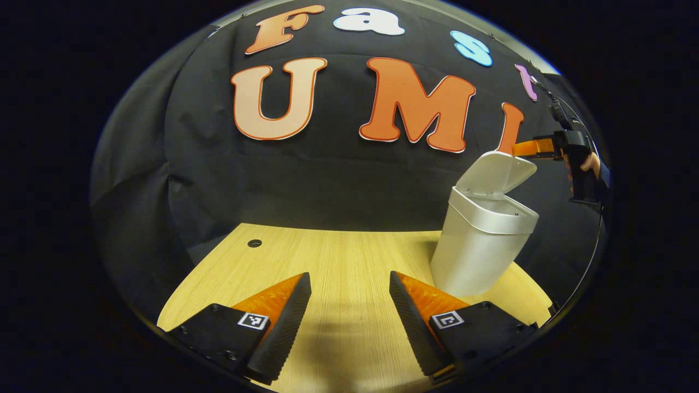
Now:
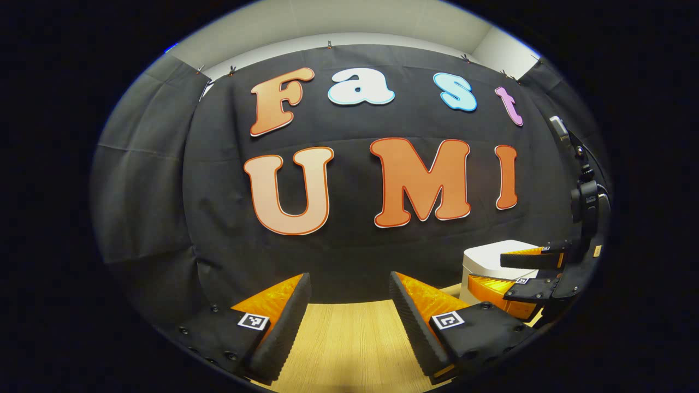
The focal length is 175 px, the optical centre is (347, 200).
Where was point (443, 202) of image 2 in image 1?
[437, 129]
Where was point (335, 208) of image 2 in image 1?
[318, 114]
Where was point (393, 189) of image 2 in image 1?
[385, 102]
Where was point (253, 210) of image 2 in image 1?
[232, 117]
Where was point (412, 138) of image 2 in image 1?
[415, 64]
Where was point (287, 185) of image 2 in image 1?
[272, 92]
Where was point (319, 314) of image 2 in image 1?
[286, 241]
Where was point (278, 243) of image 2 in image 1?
[253, 152]
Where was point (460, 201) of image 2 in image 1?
[456, 135]
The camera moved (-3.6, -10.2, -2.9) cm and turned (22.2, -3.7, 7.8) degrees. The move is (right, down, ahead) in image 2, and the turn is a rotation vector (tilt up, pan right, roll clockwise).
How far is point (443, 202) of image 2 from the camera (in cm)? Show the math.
Match in image 1: (437, 129)
Lens distortion: too large to triangulate
Depth by eye ~ 50.9 cm
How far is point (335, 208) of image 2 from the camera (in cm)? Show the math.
Match in image 1: (318, 114)
Lens distortion: too large to triangulate
Depth by eye ~ 52.0 cm
